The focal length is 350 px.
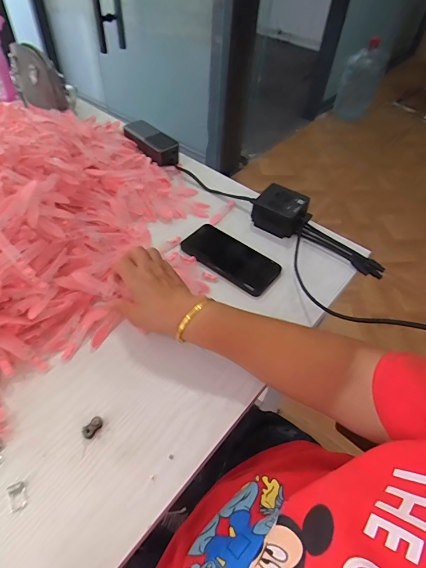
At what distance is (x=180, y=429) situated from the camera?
1.294 ft

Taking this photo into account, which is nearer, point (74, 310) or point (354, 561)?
point (354, 561)

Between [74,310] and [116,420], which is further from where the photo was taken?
[74,310]

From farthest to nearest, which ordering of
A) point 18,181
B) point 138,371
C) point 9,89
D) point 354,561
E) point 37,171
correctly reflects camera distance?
point 9,89 → point 37,171 → point 18,181 → point 138,371 → point 354,561

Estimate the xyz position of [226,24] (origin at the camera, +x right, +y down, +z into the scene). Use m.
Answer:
(0.054, -1.016, 1.375)

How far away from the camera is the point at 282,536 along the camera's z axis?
0.282 meters

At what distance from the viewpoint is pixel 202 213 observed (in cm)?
64.6

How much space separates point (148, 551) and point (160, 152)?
663 mm

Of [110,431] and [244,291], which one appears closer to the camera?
[110,431]

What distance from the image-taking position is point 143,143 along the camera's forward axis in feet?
2.346

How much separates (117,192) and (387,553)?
0.586 m

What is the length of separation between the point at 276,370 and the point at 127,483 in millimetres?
195

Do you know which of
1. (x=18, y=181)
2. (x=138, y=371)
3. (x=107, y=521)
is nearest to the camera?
(x=107, y=521)

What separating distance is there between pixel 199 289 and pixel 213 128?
5.184 ft

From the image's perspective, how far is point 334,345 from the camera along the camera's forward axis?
379 millimetres

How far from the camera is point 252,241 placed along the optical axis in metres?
0.595

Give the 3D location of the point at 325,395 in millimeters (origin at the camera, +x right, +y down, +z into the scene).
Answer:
(122, 120, 378)

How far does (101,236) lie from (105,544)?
401 mm

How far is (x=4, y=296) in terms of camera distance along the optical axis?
424 millimetres

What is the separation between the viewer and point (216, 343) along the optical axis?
0.412m

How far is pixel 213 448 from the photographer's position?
381mm

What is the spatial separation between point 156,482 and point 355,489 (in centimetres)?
19.7

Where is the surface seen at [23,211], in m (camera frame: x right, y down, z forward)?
(-0.240, -0.092, 0.446)
